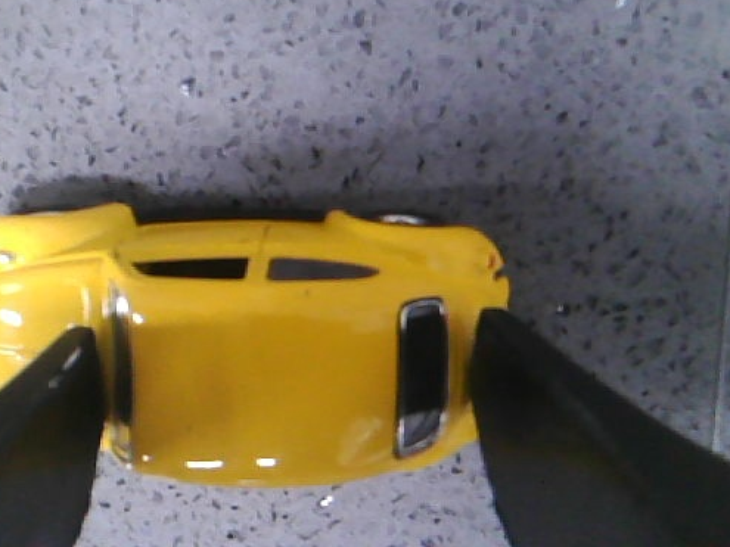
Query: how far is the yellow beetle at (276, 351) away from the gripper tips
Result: 0.8 centimeters
